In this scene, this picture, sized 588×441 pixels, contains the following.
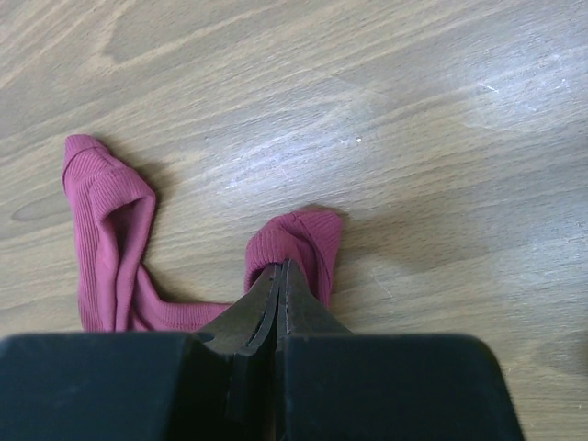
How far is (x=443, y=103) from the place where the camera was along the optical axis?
0.506ft

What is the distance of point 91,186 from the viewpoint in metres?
0.210

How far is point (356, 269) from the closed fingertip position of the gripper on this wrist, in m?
0.053

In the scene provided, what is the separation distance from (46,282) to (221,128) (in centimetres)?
20.1

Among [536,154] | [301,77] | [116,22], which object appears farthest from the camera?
[116,22]

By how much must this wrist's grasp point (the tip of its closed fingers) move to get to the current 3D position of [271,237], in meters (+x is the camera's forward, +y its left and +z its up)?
(0.005, 0.005, 0.013)

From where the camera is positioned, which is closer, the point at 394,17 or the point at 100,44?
the point at 394,17

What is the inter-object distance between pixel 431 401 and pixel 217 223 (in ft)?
0.619

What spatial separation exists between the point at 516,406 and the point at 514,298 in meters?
0.058

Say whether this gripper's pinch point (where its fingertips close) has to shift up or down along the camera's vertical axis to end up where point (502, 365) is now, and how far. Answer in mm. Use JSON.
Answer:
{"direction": "down", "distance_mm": 49}

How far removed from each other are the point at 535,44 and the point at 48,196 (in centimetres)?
29.5

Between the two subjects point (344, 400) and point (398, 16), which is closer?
point (344, 400)

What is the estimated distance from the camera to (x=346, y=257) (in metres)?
0.187

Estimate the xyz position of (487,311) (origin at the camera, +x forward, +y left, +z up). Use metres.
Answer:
(0.169, -0.090, -0.042)

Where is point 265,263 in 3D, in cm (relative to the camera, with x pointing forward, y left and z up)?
(14.6, 1.2, -1.6)

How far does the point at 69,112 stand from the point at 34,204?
3.15 inches

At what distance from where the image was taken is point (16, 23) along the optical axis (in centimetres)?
22.4

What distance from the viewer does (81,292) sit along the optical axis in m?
0.241

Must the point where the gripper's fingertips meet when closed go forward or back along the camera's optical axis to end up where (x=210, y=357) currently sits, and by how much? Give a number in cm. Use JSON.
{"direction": "back", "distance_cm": 10.8}

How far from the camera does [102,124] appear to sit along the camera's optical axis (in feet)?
0.723

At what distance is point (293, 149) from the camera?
0.183m

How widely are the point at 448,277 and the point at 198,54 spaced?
6.62 inches

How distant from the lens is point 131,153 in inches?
8.60

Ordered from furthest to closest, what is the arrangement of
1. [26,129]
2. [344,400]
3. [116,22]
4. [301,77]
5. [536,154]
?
[26,129] > [116,22] > [301,77] > [536,154] > [344,400]

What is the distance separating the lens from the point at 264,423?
70 millimetres

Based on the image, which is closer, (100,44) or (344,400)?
(344,400)

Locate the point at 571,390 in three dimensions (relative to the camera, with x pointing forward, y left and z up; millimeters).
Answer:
(165, -127, -77)
